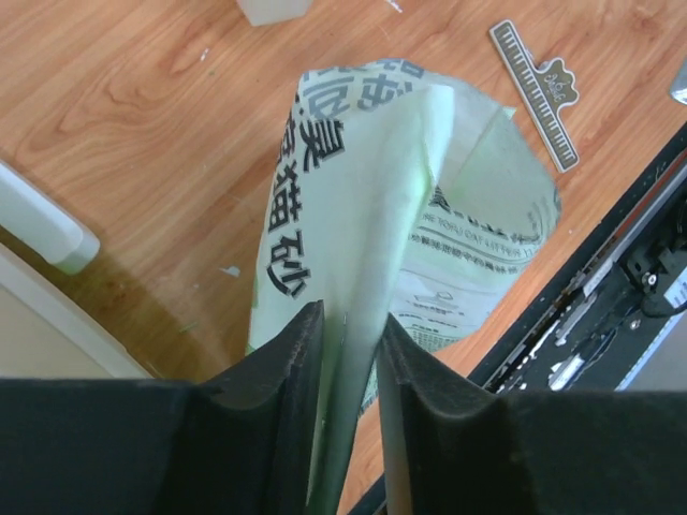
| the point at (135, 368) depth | 23.3 cm |
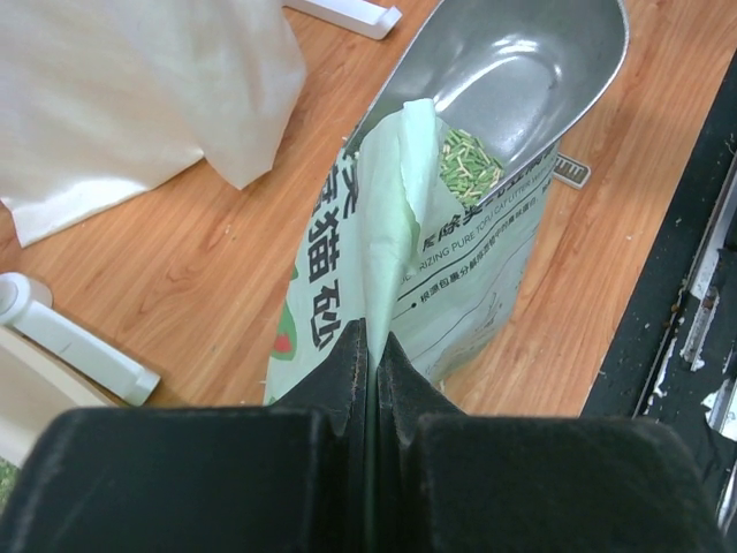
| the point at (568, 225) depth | 39.6 cm |
